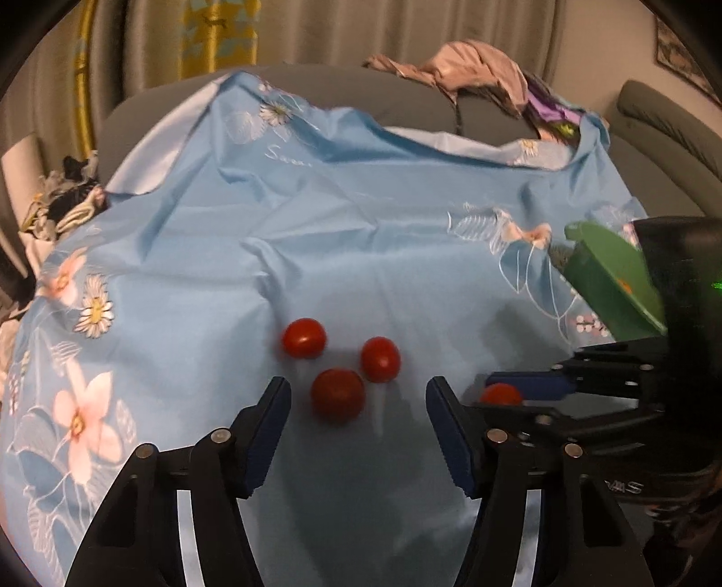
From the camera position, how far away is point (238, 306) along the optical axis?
168mm

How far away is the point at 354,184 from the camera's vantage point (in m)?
0.370

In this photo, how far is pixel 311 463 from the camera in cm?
13.5

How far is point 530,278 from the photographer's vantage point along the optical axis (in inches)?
10.05

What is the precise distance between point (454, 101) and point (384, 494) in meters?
0.695

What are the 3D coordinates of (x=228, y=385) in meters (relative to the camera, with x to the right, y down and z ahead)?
(-0.079, 0.045, 0.148)

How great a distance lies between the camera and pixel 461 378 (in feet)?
0.602

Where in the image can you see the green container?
[608,280]

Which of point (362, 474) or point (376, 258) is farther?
point (376, 258)

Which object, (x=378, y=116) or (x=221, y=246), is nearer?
(x=221, y=246)

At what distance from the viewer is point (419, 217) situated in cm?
26.9

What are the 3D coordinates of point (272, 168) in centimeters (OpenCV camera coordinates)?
(-13.9, -22.5, 38.6)

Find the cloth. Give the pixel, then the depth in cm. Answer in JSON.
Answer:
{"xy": [361, 235], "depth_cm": 24.8}

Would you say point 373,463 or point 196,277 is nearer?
point 373,463

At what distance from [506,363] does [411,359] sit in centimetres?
7.9

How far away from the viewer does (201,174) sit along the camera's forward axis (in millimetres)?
335

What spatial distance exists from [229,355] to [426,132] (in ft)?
1.777

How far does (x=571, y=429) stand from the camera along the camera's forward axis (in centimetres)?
8.6

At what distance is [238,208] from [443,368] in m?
0.286
